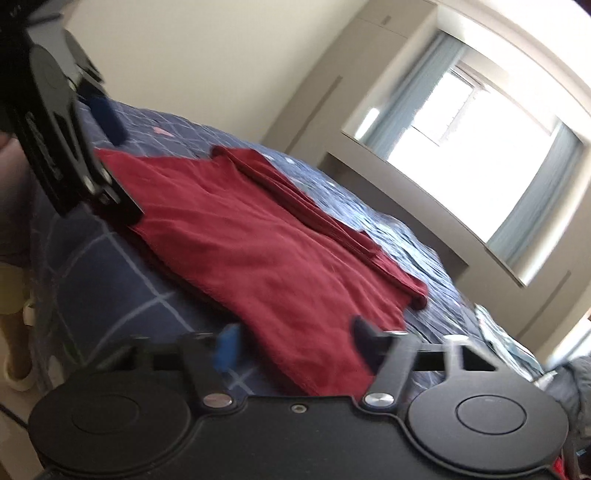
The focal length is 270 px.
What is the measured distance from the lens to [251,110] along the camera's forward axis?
1.811m

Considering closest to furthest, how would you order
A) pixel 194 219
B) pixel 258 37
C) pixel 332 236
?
1. pixel 194 219
2. pixel 332 236
3. pixel 258 37

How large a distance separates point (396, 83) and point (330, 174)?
3.473 feet

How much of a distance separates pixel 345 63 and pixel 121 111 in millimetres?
1989

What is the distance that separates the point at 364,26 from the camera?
1.665 metres

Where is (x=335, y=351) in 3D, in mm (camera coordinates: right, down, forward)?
(25, 68, 185)

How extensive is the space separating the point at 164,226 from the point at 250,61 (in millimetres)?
1758

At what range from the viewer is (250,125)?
1.926 m

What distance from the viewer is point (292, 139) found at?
2.065 m

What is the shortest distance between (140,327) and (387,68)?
7.439 feet

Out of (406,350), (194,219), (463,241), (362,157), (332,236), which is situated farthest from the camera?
(362,157)

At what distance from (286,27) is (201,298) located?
1963 mm

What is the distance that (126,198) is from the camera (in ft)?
0.458

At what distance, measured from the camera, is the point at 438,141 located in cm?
212.0

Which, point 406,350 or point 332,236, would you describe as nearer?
point 406,350

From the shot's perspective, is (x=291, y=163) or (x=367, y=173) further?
(x=367, y=173)

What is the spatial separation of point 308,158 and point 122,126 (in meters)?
1.970

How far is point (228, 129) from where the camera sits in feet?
5.851

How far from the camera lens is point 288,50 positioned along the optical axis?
157.8 centimetres

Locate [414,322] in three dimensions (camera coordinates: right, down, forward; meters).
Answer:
(0.169, 0.100, 0.374)

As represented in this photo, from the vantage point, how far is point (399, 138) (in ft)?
7.040

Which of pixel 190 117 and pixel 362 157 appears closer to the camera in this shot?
pixel 190 117

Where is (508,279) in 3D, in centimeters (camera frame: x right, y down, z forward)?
(151.8, 18.6, 158.0)
